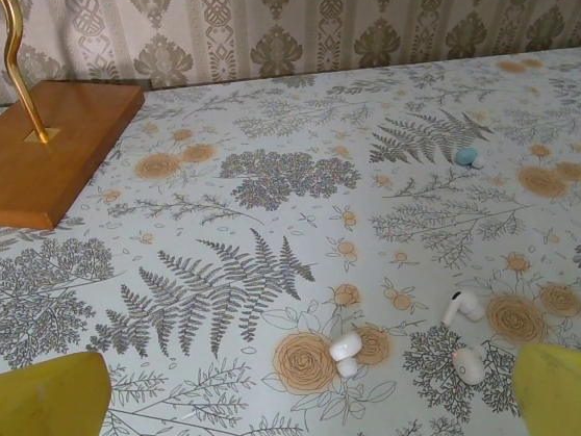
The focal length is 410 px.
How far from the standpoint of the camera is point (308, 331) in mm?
265

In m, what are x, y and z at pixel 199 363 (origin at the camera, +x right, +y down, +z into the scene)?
(-0.056, 0.089, 0.249)

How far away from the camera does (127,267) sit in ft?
0.990

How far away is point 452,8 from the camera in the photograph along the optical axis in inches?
21.54

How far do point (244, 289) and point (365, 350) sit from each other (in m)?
0.093

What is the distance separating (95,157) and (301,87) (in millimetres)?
258

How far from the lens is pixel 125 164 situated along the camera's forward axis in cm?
39.1

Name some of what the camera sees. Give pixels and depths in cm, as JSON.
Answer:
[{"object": "tiny light-blue earbud", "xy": [468, 155], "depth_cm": 39.2}]

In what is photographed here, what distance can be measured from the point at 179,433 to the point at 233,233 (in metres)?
0.151

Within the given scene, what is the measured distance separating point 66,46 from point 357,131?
1.121 feet

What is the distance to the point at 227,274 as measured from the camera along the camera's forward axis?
0.979 feet

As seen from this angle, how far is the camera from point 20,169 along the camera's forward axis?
35.9cm

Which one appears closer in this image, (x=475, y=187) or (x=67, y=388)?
(x=67, y=388)

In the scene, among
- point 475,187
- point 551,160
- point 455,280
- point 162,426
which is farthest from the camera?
point 551,160

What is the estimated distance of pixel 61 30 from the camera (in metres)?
0.450

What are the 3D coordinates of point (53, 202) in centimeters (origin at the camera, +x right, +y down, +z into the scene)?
(-19.0, -1.2, 32.9)

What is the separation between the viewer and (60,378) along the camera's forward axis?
77 mm

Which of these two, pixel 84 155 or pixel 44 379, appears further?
pixel 84 155
